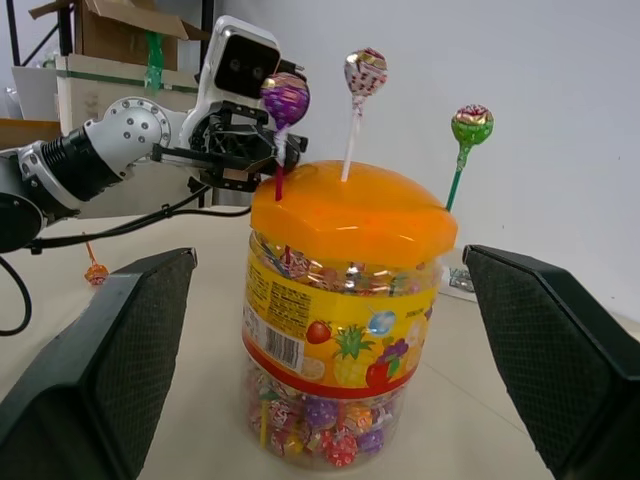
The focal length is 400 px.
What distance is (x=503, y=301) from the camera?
3.31 inches

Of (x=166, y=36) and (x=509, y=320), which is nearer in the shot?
(x=509, y=320)

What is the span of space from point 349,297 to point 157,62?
1.072 m

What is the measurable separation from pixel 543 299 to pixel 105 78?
3.850 feet

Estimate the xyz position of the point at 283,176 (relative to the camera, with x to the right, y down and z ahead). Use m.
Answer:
(-0.020, -0.040, 0.259)

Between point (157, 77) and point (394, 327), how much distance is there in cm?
107.2

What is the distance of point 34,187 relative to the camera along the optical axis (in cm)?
31.4

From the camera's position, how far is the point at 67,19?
113.3cm

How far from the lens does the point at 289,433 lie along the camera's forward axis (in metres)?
0.284

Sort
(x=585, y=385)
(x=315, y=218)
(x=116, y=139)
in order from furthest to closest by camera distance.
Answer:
1. (x=116, y=139)
2. (x=315, y=218)
3. (x=585, y=385)

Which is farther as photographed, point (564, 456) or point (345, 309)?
point (345, 309)

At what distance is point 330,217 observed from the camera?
229 millimetres

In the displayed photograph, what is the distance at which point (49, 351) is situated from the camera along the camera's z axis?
60 mm

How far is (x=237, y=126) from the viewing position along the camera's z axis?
0.937 ft

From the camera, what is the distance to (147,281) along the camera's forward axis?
0.243ft

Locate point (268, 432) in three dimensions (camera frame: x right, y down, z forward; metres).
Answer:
(-0.034, 0.148, 0.296)

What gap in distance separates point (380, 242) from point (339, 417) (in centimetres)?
13.2
